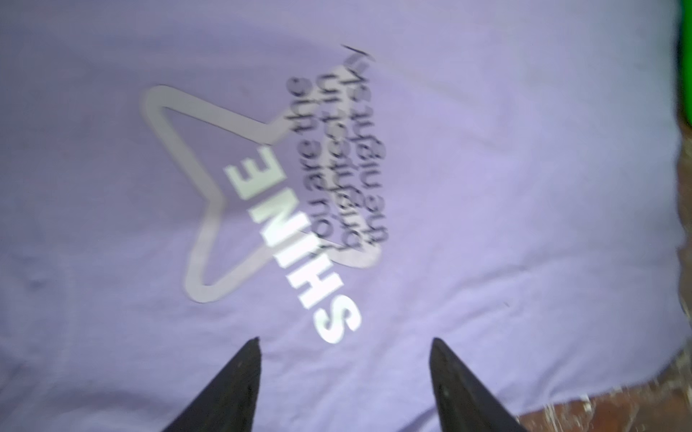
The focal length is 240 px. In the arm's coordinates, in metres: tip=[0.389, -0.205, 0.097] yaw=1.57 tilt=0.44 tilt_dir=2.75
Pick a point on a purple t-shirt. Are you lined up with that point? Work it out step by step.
Purple t-shirt: at (505, 187)
Going straight down, the gripper lands at: (321, 279)
Gap right in the image ~ 0.158 m
Gap up in the image ~ 0.064 m
Image right, in the arm's axes = (cos(yaw), sin(yaw)) = (cos(1.57), sin(1.57)) = (0.001, 1.000)
Image up, in the arm's axes = (-sin(yaw), cos(yaw)) = (-1.000, 0.001)
Move = gap right * image right + gap up * image up = 0.158 * (0.001, 1.000) + 0.064 * (-1.000, 0.001) = (-0.064, 0.158) m
New position = tip + move = (0.389, -0.205) + (-0.064, 0.158) = (0.325, -0.047) m
Distance to move = sqrt((-0.064)**2 + 0.158**2) = 0.170 m
Lined up (within 0.02 m)? 0.170 >= 0.02, so no
